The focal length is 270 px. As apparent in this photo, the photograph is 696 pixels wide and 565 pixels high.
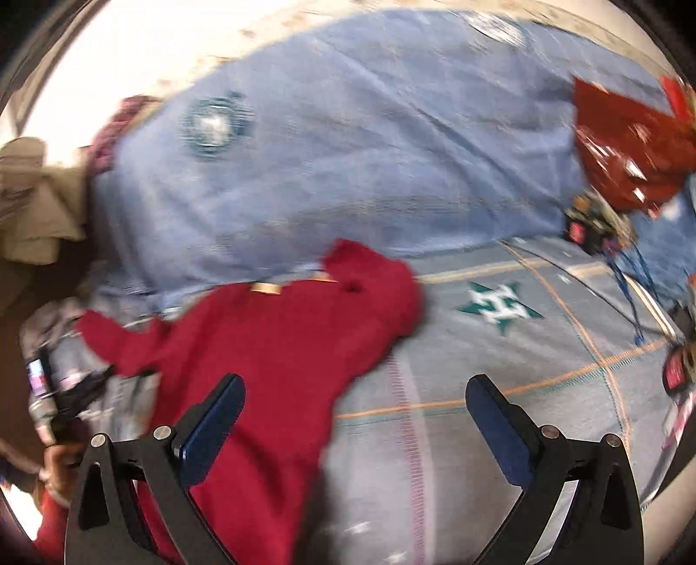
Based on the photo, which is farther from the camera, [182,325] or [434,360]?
[182,325]

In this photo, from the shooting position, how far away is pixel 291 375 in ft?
1.060

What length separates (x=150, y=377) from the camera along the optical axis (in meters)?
0.368

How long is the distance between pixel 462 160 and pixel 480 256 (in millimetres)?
170

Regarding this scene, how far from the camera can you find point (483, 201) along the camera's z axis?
393mm

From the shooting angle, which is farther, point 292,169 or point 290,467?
point 292,169

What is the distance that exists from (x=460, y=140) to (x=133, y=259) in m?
0.724

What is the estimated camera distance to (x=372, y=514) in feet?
0.672

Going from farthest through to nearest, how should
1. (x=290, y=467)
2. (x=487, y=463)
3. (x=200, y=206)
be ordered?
(x=200, y=206) → (x=290, y=467) → (x=487, y=463)

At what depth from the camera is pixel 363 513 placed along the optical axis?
207mm

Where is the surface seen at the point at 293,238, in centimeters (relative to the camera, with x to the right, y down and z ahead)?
(-10.6, -10.0, 46.7)

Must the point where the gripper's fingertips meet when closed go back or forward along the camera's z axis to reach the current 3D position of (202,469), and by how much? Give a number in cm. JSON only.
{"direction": "back", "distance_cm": 6.6}

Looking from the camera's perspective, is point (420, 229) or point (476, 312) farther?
point (420, 229)

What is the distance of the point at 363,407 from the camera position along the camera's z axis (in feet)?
0.941

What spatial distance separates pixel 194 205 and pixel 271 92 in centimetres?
26.2

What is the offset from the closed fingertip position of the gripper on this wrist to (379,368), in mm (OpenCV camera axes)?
(33, 55, 188)

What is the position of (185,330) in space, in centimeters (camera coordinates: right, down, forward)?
(-30.8, 6.7, 42.0)

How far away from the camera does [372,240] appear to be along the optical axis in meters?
0.458

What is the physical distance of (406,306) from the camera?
32.9cm

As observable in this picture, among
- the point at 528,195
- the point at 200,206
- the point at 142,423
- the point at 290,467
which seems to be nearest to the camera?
the point at 290,467

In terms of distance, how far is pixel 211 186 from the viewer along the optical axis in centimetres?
42.5

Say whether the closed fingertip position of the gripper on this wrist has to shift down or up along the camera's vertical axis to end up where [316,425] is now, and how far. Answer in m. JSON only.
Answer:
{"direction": "down", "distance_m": 0.111}

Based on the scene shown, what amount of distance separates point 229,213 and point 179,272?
196mm

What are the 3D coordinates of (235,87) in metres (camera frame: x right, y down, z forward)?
(-0.203, -0.361, 0.327)

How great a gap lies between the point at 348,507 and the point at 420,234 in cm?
41.7

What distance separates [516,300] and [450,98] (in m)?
0.333

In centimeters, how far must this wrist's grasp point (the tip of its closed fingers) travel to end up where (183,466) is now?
9.1
